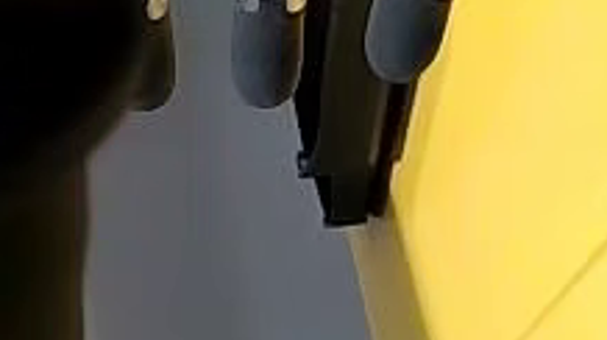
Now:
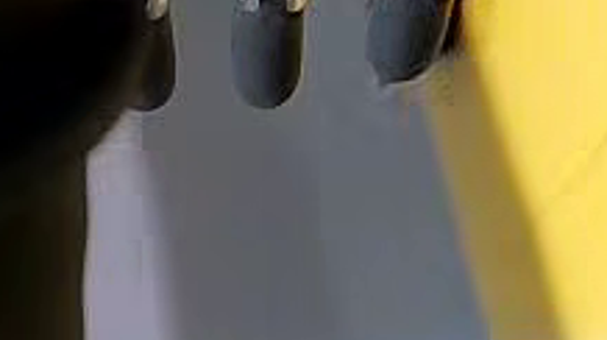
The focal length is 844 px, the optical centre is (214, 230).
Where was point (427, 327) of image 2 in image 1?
out of view
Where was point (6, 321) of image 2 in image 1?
on the gripper
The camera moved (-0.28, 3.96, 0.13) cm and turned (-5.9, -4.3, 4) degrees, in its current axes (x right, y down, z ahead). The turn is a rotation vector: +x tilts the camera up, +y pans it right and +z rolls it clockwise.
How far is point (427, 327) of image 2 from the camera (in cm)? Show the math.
Same point in image 1: out of view, so can't triangulate
Estimated depth ~ 91.7 cm
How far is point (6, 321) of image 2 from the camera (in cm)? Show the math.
Same point in image 1: it moves with the camera, so can't triangulate
Estimated depth ~ 7.0 cm
